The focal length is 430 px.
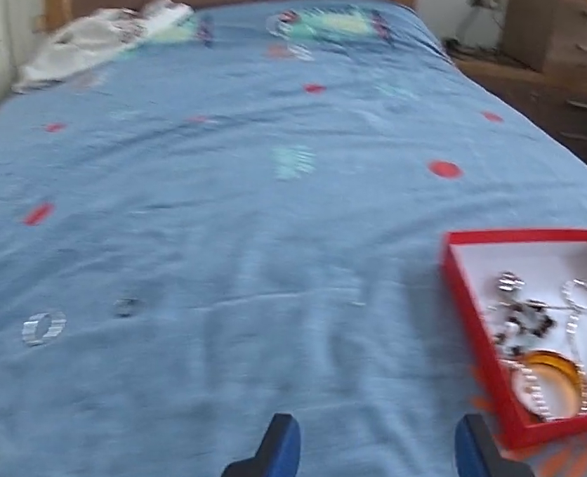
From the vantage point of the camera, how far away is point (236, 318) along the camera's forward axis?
0.350 meters

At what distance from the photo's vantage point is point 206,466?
0.252 metres

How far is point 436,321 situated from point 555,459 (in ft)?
0.488

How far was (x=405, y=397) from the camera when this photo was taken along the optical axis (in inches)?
10.97

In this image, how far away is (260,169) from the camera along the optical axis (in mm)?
557

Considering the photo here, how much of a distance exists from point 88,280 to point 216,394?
0.198 meters

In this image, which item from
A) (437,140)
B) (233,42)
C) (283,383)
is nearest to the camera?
(283,383)

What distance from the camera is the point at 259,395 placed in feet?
0.953

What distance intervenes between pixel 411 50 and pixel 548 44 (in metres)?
0.689

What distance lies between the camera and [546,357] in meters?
0.295

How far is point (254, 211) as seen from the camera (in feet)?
1.559

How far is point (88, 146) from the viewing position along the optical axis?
0.672 metres

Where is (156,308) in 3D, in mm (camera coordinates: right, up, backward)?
(-122, -57, -364)

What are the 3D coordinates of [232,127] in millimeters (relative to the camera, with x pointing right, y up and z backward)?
(-103, 180, -683)

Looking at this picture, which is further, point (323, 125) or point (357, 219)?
point (323, 125)

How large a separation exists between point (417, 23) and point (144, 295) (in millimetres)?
1397

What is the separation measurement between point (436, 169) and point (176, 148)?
0.373 meters

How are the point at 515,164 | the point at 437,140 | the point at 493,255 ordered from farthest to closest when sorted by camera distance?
1. the point at 437,140
2. the point at 515,164
3. the point at 493,255

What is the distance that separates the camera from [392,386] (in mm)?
287

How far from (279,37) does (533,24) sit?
1.097 metres

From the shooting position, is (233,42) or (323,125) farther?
(233,42)

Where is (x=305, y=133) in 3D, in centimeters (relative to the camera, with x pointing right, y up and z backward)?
(1.5, 16.1, -65.1)
